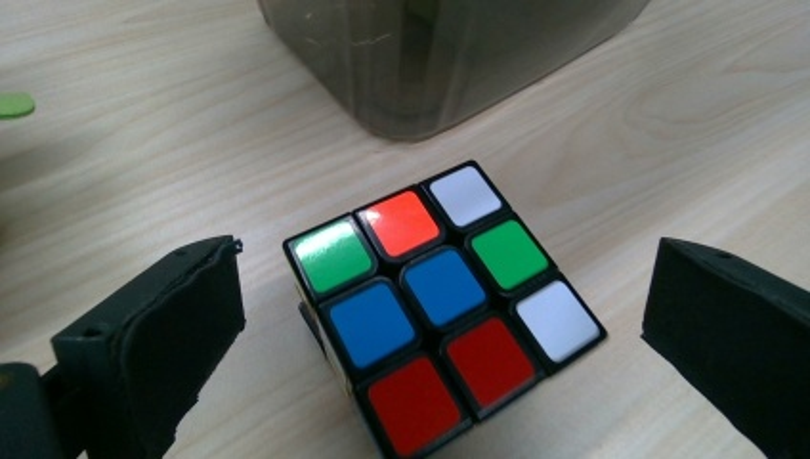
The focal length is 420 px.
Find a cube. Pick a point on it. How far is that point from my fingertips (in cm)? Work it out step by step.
Where the fingertips would meet: at (440, 257), depth ≈ 11.4 cm
Cube: at (446, 310), depth ≈ 9.3 cm
Forward = object depth − fingertip depth = 9.3 − 11.4 = -2.1 cm
Right of the fingertips ≈ 0.0 cm
Down from the fingertips ≈ 1.1 cm
Straight-line distance = √(forward² + right² + down²) = √((-2.1)² + 0.0² + 1.1²) = 2.4 cm
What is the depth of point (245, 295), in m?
0.149
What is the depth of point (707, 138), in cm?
20.8
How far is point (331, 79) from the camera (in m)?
0.186
